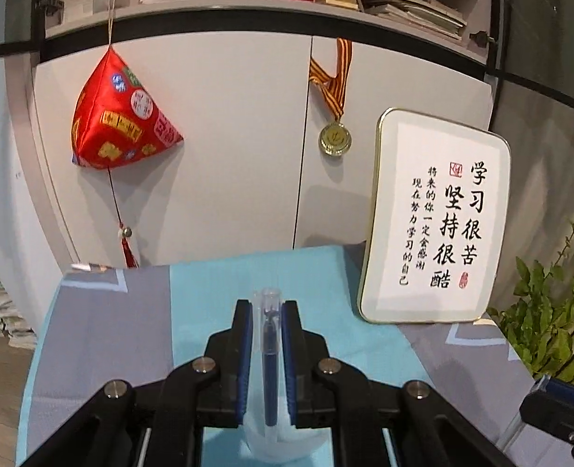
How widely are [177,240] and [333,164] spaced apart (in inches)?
14.38

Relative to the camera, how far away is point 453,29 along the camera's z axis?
551 millimetres

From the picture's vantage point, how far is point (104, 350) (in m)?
0.242

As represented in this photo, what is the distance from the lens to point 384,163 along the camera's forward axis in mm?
283

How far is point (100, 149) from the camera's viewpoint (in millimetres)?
301

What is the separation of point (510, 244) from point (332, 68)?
681 millimetres

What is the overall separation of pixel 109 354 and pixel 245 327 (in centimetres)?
24.1

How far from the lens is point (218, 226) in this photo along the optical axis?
1.950 ft

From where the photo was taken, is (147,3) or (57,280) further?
(57,280)

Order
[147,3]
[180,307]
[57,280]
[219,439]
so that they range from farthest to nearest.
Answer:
[57,280]
[147,3]
[180,307]
[219,439]

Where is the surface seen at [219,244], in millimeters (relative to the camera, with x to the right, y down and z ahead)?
(-147, 24, 620)

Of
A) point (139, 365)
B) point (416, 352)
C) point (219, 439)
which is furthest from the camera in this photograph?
point (416, 352)

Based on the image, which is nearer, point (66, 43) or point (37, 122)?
point (66, 43)

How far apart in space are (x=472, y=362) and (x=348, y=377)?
303 mm

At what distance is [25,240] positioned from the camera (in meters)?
0.411

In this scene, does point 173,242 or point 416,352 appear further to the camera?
point 173,242

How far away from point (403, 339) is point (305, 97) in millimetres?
423

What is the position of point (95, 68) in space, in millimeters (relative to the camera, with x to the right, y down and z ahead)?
(-294, -261, 319)

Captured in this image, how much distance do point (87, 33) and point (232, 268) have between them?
0.485 meters

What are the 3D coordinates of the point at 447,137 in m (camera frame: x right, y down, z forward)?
(0.182, -0.108, 0.276)

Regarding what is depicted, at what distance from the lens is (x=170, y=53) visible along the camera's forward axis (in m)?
0.377

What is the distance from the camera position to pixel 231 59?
413mm

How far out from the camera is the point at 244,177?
1.789 feet
